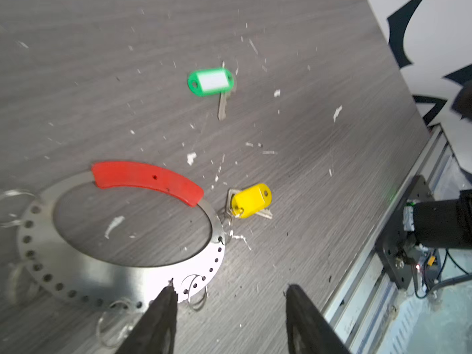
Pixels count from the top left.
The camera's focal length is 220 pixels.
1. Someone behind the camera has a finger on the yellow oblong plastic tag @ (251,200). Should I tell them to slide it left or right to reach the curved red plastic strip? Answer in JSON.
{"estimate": "left"}
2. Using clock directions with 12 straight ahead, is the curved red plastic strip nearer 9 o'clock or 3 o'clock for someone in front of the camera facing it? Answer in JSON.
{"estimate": "3 o'clock"}
